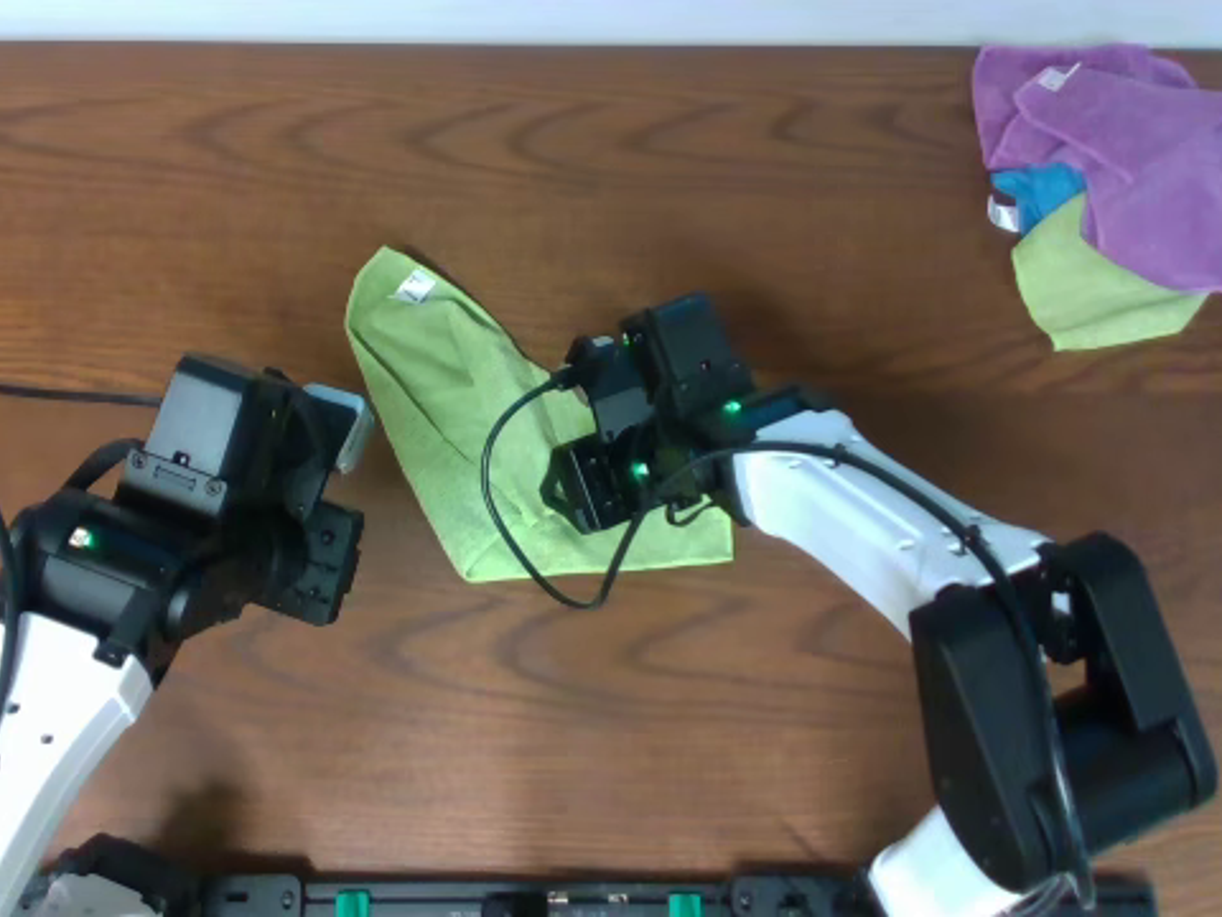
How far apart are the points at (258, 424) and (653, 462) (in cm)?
30.0
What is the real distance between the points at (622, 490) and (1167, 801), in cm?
40.0
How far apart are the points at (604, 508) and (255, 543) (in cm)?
28.4
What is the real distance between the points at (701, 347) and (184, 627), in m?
0.360
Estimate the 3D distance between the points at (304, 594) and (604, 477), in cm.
24.6
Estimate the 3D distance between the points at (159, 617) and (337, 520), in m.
0.176
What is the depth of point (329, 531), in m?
0.646
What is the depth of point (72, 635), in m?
0.466
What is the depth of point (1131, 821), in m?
0.459
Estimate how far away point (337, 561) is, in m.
0.644
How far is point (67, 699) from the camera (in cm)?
45.4
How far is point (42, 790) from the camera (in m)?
0.445
